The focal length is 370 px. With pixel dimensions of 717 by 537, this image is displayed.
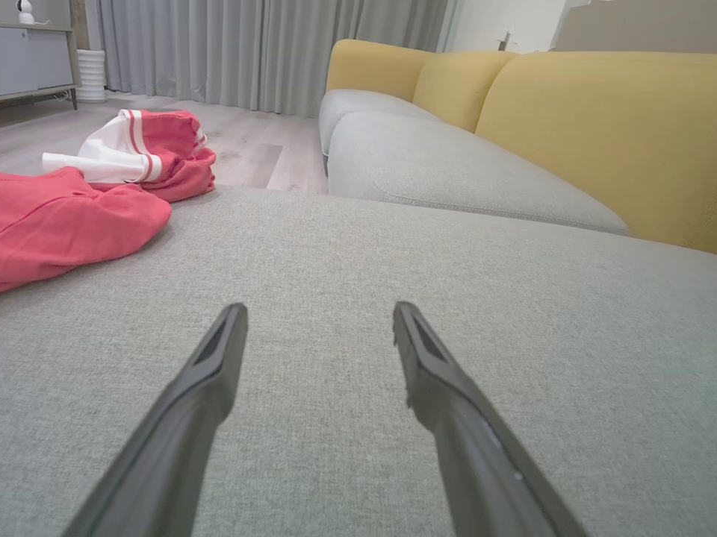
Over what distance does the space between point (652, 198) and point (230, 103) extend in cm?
352.5

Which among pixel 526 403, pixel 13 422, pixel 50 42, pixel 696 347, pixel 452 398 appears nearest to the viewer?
pixel 452 398

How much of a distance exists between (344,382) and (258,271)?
116mm

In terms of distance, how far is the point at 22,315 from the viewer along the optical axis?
19.5 cm

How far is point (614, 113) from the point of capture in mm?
921

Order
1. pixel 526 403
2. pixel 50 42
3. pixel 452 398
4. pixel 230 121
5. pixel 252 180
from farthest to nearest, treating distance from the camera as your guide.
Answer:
pixel 230 121
pixel 50 42
pixel 252 180
pixel 526 403
pixel 452 398

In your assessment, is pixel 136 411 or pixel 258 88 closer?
pixel 136 411

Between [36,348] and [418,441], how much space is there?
0.212 metres

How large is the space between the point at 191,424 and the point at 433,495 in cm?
14.1

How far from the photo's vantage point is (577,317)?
11.66 inches

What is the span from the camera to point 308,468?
162 millimetres

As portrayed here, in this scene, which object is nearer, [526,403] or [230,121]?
[526,403]

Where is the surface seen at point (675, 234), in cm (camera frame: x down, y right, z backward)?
(-6.4, 60.4, -74.4)

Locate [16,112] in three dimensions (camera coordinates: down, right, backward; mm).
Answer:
(-985, -2131, -2034)

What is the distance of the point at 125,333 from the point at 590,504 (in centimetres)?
26.0

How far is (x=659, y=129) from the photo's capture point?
31.33 inches

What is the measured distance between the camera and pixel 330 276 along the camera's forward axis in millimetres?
284

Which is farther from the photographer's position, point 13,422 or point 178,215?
point 178,215

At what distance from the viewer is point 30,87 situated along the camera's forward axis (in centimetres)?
186.5

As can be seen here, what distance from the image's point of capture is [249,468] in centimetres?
15.6

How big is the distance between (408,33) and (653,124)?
3.121 metres

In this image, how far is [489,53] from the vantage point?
1774 millimetres

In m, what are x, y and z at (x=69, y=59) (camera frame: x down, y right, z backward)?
(-1.375, -1.875, -2.178)
